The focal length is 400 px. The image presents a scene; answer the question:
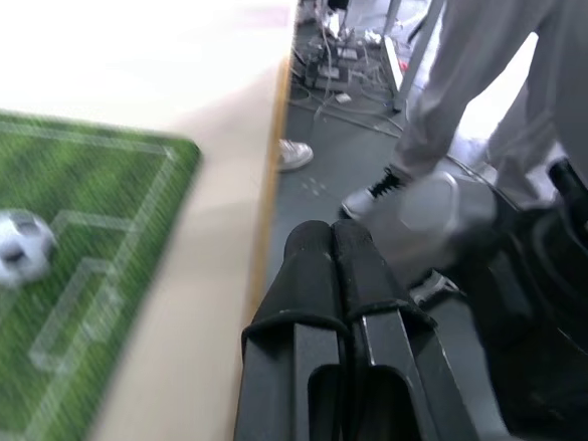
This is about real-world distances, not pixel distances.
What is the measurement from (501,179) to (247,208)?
912mm

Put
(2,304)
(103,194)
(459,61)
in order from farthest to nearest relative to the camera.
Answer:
(459,61) → (103,194) → (2,304)

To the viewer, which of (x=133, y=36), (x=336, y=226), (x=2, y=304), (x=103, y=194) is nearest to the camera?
(x=336, y=226)

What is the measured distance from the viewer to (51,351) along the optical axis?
0.401 feet

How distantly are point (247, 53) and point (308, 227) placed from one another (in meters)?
0.222

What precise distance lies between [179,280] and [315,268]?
0.284ft

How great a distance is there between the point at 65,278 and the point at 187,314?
0.046 m

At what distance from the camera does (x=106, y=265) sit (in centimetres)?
14.6

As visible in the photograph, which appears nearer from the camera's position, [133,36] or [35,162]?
[35,162]

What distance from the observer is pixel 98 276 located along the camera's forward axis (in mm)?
142

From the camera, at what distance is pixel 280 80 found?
0.842 feet

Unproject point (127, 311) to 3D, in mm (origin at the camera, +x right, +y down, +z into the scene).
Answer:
(-56, 31, 134)

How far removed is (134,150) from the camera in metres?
0.194

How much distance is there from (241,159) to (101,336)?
0.343 ft

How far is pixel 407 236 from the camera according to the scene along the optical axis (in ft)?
1.173

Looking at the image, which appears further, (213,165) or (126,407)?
(213,165)

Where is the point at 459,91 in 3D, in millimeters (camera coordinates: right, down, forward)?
(338, -263, 800)

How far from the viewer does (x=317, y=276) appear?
7.1cm

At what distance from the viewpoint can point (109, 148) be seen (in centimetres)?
19.4

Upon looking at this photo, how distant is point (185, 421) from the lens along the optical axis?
113 millimetres

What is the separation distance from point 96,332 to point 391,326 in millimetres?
104

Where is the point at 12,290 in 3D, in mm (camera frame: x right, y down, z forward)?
(-97, 24, 136)

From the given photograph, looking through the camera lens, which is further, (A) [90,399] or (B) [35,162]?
(B) [35,162]
